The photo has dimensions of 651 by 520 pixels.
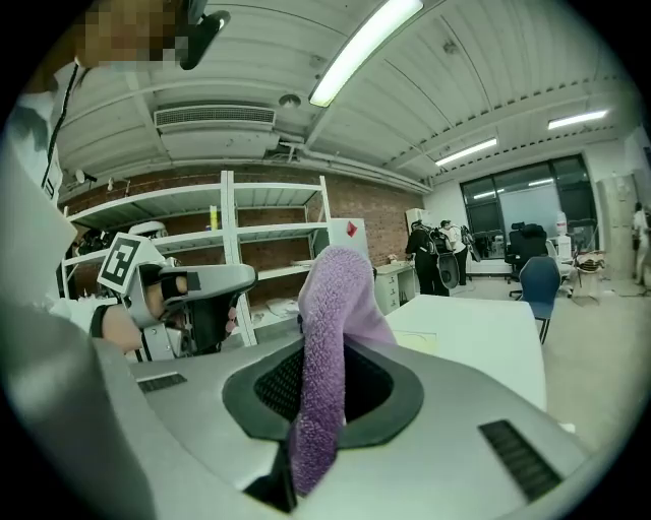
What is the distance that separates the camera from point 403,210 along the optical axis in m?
3.564

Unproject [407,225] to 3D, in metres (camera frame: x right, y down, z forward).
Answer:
(2.009, -0.897, 3.578)

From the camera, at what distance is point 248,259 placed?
6.109 feet

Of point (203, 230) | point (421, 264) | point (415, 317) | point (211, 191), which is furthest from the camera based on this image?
point (421, 264)

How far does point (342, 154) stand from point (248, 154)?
5.653 ft

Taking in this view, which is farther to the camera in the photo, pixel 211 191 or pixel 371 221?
pixel 371 221

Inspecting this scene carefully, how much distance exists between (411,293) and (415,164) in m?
3.005

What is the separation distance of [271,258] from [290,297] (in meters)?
0.607

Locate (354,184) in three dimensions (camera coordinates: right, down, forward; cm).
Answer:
(52.5, -151.9, 281.2)

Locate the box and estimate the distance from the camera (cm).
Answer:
[415,340], 35.9 cm

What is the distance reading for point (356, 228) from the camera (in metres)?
1.900

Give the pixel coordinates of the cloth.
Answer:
[332, 306]

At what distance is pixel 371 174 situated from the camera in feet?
8.771

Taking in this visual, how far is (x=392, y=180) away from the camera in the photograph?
2.996m

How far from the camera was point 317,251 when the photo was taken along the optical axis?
6.934 feet

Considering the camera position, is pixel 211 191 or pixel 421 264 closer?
pixel 211 191

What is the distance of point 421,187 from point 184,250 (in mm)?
5085

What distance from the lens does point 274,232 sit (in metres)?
1.559

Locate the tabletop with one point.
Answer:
(487, 336)

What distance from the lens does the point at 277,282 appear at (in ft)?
6.718
